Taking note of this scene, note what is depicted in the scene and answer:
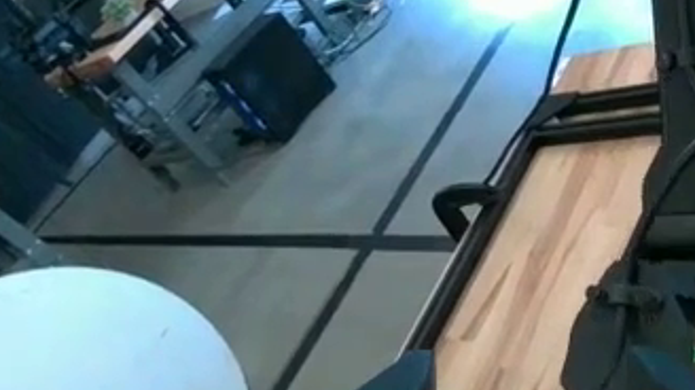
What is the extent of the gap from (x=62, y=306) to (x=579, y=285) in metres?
0.471

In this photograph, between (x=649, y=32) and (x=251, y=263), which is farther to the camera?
(x=251, y=263)

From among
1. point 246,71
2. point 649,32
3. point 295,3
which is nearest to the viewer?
point 649,32

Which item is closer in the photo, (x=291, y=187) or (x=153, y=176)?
(x=291, y=187)

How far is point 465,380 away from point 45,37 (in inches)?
127.27

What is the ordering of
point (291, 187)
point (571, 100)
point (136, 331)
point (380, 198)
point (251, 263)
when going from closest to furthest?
point (136, 331), point (571, 100), point (380, 198), point (251, 263), point (291, 187)

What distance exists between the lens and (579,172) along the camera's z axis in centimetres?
78.3

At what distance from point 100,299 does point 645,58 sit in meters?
0.737

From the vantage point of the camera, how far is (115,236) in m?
4.106

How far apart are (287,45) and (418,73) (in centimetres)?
72.7

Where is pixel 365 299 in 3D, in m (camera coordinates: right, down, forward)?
(0.065, 0.352, 2.305)

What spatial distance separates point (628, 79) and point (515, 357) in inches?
16.24

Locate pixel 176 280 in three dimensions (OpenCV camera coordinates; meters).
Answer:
(-0.757, 0.398, 3.282)

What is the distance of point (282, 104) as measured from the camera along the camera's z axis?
145.05 inches

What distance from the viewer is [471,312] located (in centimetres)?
72.5

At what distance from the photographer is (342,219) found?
278.3 cm

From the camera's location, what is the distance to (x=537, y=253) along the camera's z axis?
0.728 meters

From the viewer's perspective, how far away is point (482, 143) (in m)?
2.583

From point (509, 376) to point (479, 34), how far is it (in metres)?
2.842

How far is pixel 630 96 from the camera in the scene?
0.801 m

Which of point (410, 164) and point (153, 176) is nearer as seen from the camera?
point (410, 164)

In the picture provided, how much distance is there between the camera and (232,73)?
138.58 inches

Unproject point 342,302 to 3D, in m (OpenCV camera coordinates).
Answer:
(-0.012, 0.368, 2.374)
